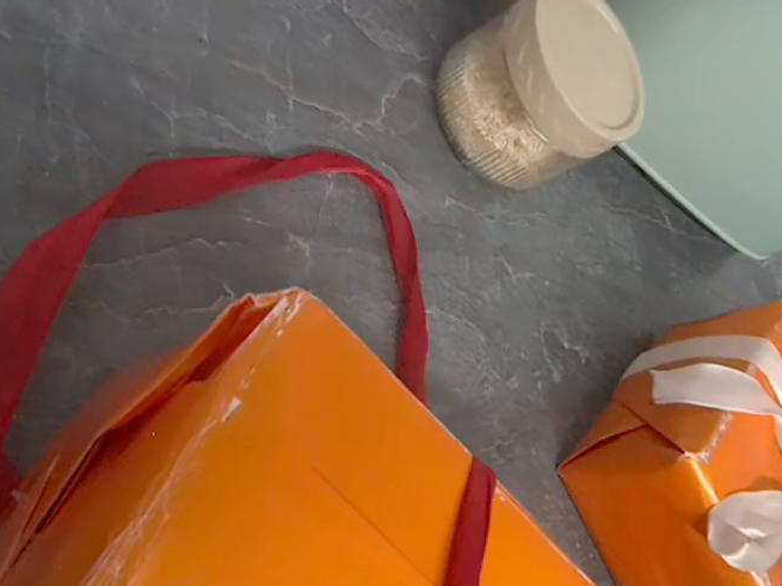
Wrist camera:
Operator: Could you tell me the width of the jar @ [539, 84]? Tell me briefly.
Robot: roughly 10.0 cm
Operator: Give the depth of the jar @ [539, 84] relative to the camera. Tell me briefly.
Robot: It's about 35.3 cm away.
